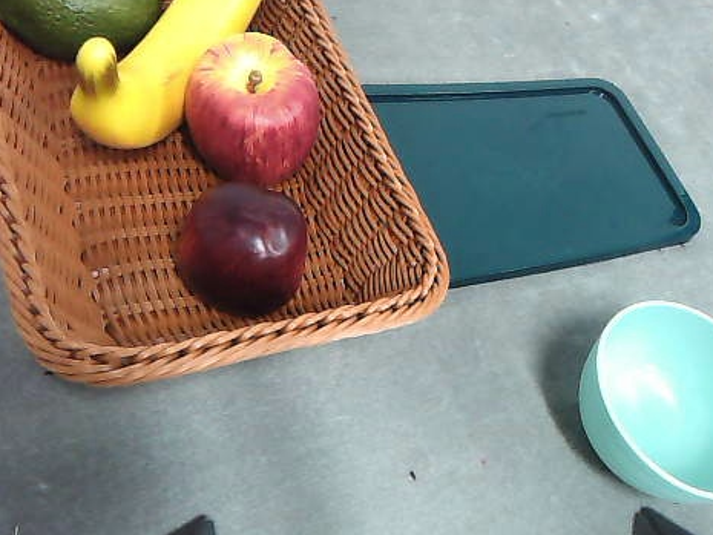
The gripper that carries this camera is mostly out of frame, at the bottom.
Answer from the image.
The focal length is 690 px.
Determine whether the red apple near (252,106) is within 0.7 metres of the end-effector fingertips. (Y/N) Y
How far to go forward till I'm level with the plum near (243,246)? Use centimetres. 21.5
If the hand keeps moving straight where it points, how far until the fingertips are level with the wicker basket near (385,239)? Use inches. 10.7
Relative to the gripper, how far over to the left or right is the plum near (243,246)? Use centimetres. left by 8.6
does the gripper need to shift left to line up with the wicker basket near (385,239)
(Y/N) Y
